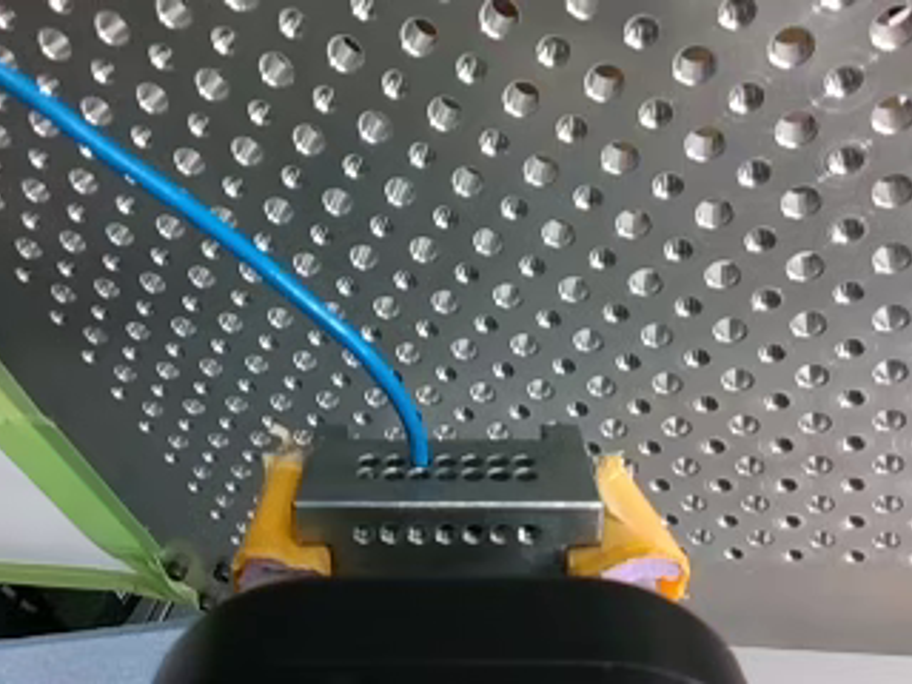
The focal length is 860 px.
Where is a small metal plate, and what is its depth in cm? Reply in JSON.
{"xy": [483, 514], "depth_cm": 11.0}
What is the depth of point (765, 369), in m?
0.251
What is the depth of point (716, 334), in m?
0.247
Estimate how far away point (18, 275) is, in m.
0.306
